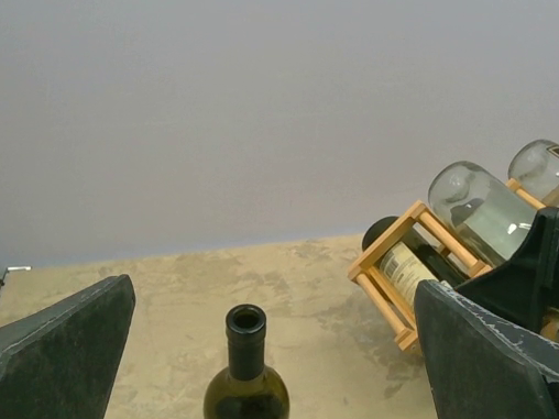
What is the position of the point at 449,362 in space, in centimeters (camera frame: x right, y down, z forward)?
(4.1, 3.7, 11.3)

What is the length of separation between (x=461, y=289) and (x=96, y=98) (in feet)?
1.825

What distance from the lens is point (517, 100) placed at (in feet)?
2.648

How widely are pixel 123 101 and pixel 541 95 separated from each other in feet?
2.284

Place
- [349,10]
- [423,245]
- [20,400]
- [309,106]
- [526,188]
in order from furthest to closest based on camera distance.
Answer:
[309,106]
[349,10]
[423,245]
[526,188]
[20,400]

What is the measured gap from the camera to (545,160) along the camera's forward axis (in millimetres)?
444

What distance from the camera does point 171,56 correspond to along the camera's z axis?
2.176 ft

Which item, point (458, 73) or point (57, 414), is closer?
point (57, 414)

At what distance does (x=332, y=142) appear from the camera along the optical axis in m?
0.786

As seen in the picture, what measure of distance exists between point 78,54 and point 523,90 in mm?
707

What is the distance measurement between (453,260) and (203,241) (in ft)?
1.509

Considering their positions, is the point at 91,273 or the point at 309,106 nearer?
the point at 309,106

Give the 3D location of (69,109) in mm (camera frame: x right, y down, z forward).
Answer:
(-296, -142, 680)

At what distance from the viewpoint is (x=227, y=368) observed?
0.384 metres

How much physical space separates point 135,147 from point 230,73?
18.5 cm

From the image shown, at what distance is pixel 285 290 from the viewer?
77.0cm

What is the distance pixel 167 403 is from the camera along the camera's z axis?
1.989ft

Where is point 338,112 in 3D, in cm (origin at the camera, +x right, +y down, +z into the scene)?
(9.5, -15.5, 75.8)

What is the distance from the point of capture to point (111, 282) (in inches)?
5.31

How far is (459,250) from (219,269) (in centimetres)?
43.0

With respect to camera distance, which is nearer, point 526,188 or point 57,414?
point 57,414

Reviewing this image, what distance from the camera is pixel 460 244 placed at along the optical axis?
1.657ft

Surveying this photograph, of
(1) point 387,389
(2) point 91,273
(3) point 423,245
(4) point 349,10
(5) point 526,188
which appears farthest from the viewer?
(2) point 91,273
